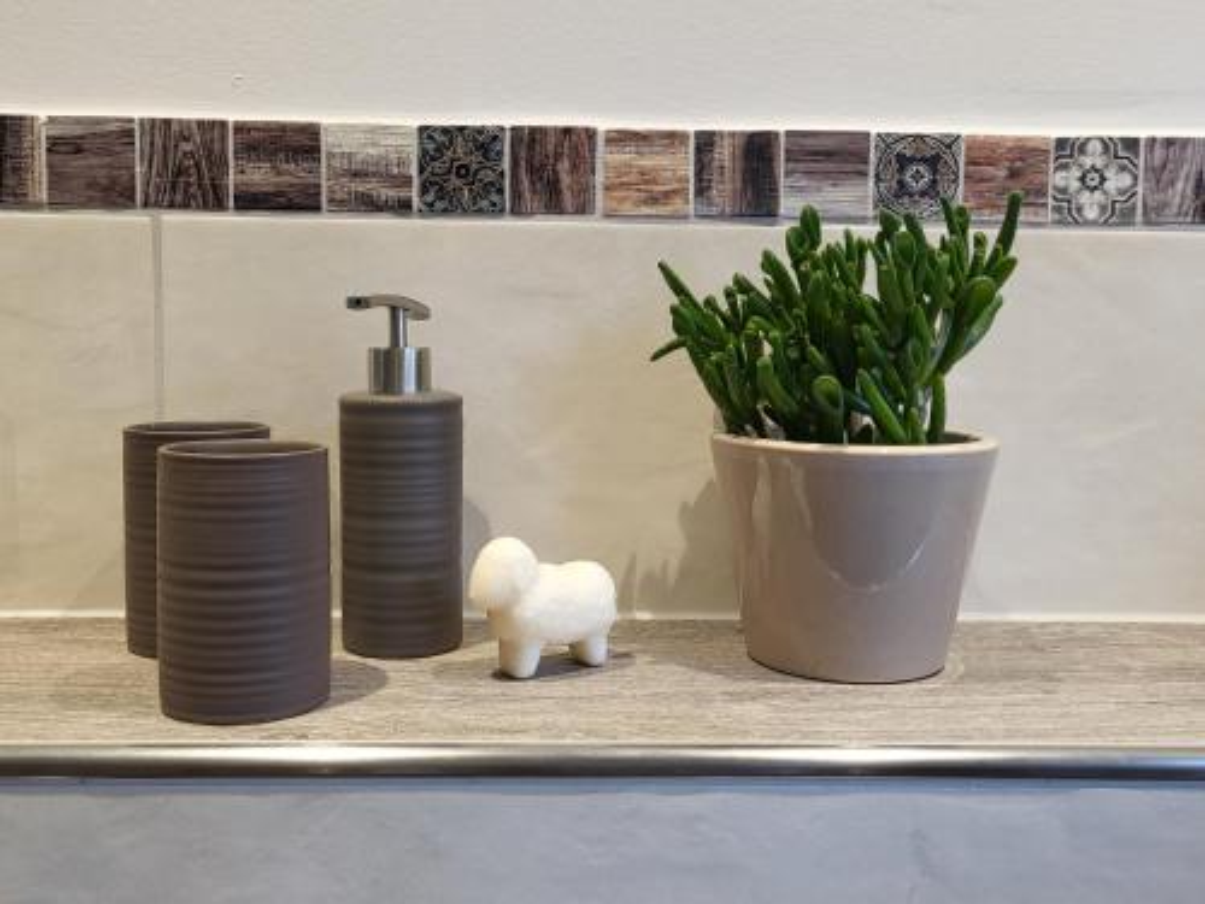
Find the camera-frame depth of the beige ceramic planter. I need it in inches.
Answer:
36.3 inches
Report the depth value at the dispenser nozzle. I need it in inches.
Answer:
38.6 inches
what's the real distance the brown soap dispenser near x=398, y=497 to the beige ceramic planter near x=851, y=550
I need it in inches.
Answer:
9.1 inches
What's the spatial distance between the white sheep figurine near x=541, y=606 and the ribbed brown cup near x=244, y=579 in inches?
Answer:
5.9 inches
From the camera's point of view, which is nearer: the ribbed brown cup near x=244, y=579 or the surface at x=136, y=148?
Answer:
The ribbed brown cup near x=244, y=579
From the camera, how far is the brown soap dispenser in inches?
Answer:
38.3 inches
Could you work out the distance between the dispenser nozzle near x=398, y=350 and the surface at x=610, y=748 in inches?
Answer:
9.9 inches
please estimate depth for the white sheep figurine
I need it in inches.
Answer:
37.0 inches
